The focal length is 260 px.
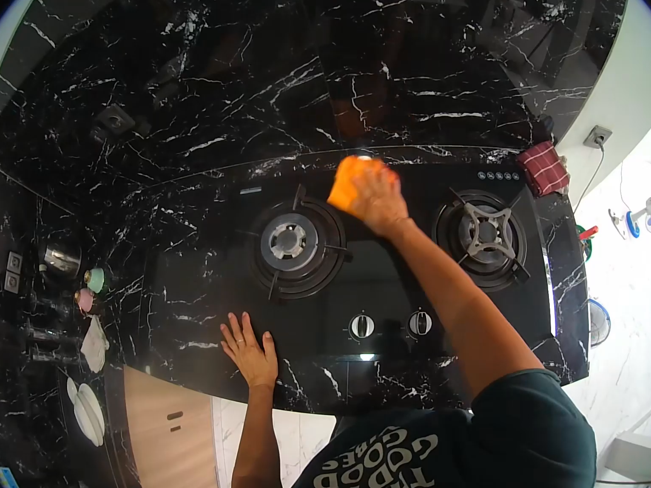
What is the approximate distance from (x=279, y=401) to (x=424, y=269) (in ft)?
1.289

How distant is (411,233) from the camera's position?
42.7 cm

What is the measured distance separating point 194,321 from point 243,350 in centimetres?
17.6

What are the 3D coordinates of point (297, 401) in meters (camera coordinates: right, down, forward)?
(-0.057, 0.319, 0.459)

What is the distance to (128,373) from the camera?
0.694 metres

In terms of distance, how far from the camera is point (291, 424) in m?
1.189

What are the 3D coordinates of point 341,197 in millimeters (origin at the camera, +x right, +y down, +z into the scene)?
(34, -96, 537)

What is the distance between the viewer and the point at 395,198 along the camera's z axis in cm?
52.2

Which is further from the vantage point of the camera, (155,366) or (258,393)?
(155,366)

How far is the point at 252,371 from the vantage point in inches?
17.99

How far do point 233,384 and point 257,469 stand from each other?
0.796ft

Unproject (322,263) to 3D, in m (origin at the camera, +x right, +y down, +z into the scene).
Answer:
(-0.006, 0.040, 0.531)

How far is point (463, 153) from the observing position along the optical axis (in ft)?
1.820

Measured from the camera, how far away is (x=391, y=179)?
0.547 m

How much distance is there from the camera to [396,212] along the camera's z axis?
0.482m

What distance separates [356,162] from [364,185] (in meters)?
0.070

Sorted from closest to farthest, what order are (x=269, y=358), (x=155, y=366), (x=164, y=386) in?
(x=269, y=358) < (x=155, y=366) < (x=164, y=386)

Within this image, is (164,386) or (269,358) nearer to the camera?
(269,358)

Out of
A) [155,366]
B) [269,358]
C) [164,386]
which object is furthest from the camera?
[164,386]

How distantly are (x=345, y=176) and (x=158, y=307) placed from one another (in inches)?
23.39

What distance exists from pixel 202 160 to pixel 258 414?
689 millimetres

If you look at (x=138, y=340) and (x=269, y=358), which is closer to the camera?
(x=269, y=358)

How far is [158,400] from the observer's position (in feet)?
2.681
